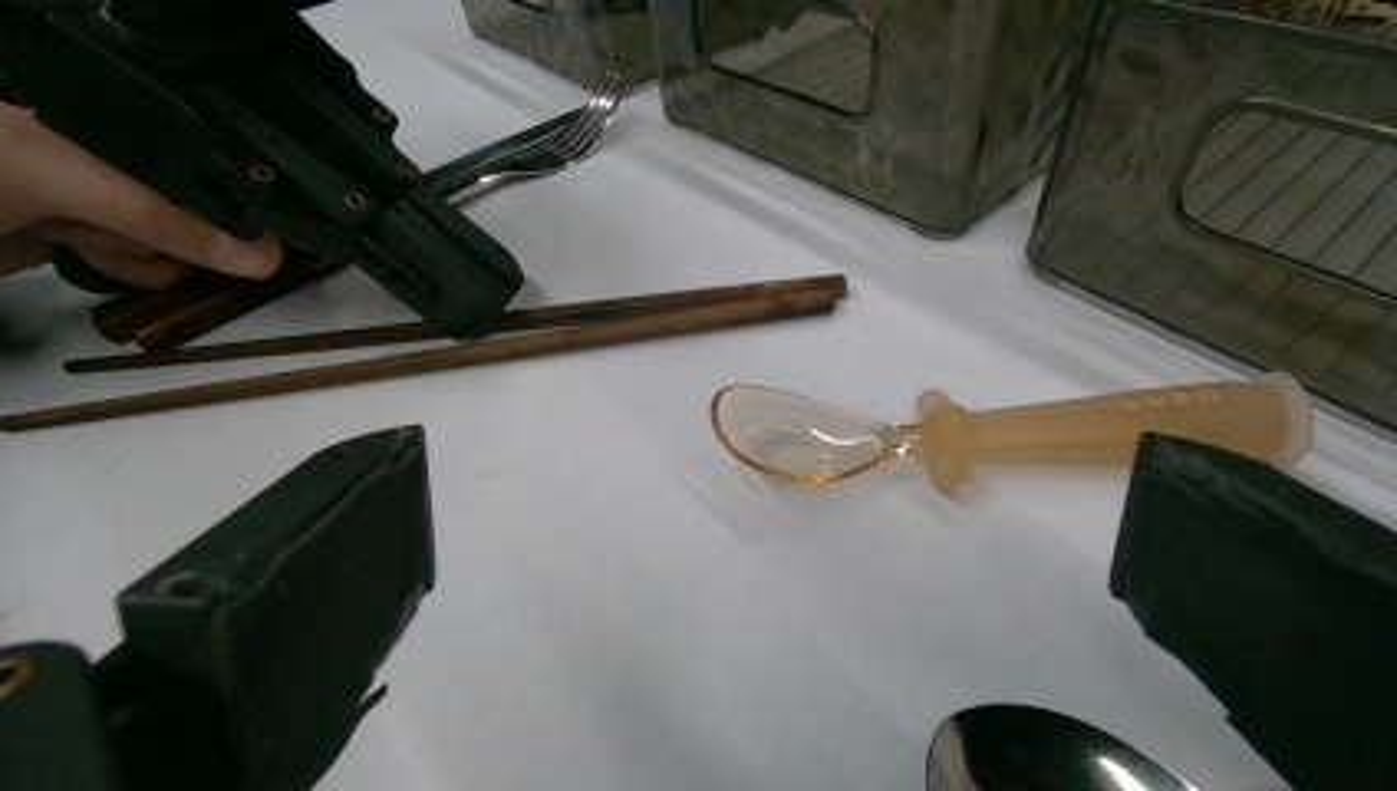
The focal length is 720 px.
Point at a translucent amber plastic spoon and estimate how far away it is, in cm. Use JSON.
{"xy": [802, 439], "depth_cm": 17.8}
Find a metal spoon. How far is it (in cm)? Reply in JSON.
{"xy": [1006, 749], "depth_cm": 11.0}
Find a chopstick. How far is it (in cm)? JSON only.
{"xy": [808, 298], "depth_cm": 21.0}
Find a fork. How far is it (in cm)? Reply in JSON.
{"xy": [565, 146], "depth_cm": 29.8}
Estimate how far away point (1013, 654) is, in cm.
13.7
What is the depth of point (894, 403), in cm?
18.4
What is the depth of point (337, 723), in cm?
6.5
